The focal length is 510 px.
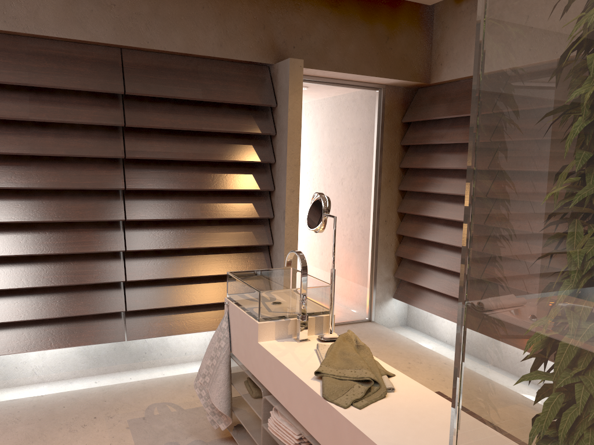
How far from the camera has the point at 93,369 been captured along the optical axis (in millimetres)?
3309

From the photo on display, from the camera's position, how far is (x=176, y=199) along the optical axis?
3.31 meters

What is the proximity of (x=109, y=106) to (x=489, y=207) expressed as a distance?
105 inches

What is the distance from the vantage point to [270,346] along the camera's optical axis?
2.00 m

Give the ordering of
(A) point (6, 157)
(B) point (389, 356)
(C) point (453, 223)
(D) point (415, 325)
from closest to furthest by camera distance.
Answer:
(A) point (6, 157), (B) point (389, 356), (C) point (453, 223), (D) point (415, 325)

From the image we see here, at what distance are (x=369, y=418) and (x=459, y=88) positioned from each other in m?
3.06

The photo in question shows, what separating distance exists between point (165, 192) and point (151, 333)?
35.7 inches

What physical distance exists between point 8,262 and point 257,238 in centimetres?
151

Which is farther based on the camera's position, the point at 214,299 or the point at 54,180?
the point at 214,299

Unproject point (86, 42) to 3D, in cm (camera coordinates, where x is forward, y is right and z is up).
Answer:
(302, -124, 106)

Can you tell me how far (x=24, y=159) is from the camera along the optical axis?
2929 millimetres

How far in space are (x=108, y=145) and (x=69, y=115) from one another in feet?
0.87

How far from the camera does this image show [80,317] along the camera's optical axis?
3.15 m

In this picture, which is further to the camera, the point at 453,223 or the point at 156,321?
the point at 453,223

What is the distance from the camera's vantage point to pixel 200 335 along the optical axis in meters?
3.60

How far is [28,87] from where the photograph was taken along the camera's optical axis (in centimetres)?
291

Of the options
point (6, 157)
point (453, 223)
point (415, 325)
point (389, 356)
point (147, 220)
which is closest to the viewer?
point (6, 157)

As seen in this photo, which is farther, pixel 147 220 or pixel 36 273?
pixel 147 220

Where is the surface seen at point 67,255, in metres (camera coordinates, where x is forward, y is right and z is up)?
(3.08, -1.38, -0.20)

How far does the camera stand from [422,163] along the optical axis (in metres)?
4.12

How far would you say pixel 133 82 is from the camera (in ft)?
10.1

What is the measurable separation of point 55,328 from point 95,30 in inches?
69.9

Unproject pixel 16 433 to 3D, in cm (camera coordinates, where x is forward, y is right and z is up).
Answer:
(245, -134, -101)
